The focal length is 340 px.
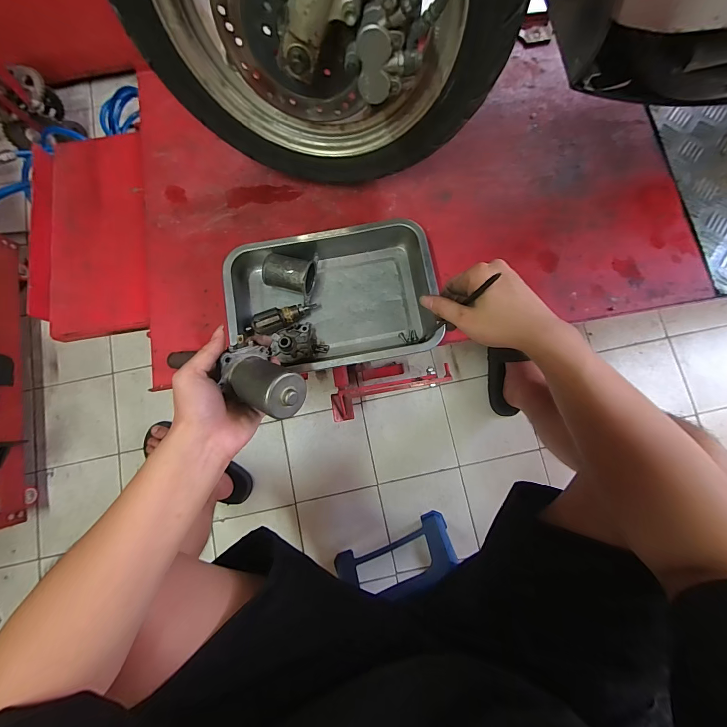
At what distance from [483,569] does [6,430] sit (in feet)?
3.29

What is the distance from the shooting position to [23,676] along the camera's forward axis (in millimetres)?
247

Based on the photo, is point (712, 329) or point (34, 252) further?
point (712, 329)

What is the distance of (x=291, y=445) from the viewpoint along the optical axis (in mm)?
838

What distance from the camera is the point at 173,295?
0.56 m

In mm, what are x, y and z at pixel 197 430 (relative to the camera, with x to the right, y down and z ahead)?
(-152, 62, 315)

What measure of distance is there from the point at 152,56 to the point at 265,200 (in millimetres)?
211

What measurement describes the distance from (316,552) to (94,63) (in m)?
1.45

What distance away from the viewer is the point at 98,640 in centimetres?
27.2

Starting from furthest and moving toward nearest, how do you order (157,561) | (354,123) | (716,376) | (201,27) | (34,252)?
(716,376)
(34,252)
(354,123)
(201,27)
(157,561)

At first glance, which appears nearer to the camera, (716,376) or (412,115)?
(412,115)

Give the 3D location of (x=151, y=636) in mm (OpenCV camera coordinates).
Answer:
(-199, 257, 324)

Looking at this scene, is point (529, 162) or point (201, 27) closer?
point (201, 27)

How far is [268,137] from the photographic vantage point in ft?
1.65

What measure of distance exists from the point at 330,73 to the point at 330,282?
0.26 metres

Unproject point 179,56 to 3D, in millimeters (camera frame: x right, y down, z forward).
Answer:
(-220, -368, 412)

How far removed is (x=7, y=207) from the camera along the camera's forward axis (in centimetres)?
92.5

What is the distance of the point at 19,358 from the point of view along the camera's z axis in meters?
0.80

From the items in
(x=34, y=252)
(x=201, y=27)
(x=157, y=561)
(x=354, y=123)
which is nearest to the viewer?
(x=157, y=561)

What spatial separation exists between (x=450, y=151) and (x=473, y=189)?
8.2cm

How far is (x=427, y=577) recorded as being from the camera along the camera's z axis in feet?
1.88

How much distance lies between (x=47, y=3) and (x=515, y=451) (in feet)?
5.10

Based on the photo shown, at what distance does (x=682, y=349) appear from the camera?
33.10 inches
